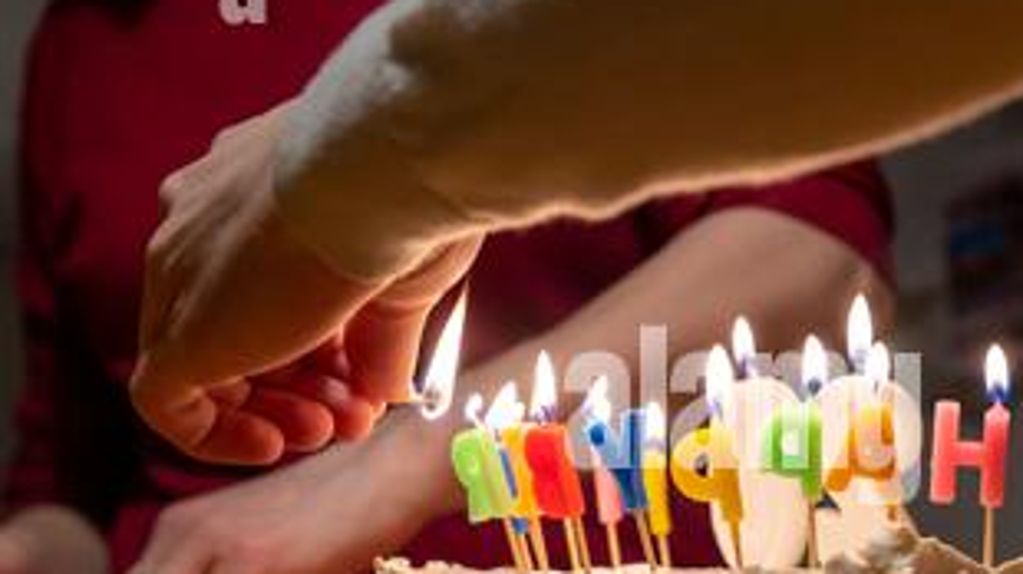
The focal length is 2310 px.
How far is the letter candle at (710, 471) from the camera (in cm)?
93.4
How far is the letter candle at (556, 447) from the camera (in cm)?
93.9
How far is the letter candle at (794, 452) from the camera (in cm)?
91.9
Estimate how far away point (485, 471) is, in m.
0.95
